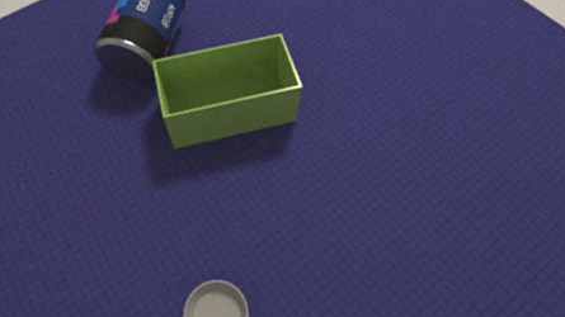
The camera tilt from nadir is 25°.
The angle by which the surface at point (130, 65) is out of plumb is 0°.
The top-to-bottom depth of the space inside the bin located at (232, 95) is 6.5 centimeters.
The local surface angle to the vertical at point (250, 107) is 0°.
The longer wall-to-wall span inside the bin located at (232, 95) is 13.2 centimeters.
